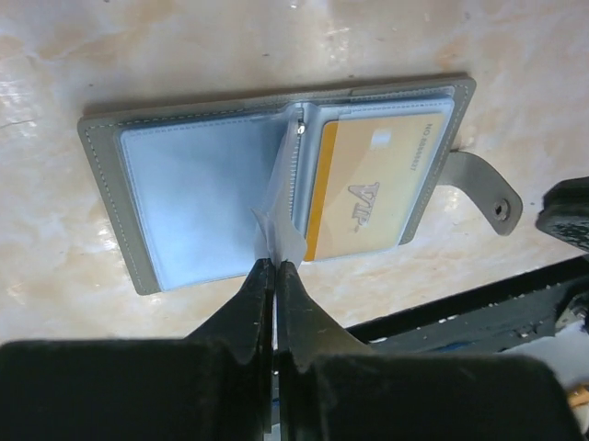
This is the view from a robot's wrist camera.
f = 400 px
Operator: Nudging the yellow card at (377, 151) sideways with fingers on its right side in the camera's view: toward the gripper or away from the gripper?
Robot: toward the gripper
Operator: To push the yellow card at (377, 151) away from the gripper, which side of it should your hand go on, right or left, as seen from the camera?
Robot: left
